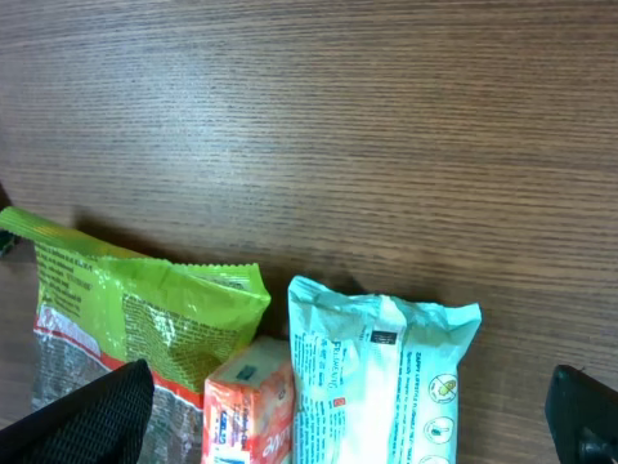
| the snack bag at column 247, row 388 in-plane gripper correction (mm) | left: 39, then down: 51 |
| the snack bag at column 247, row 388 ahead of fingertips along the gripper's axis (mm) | 49 |
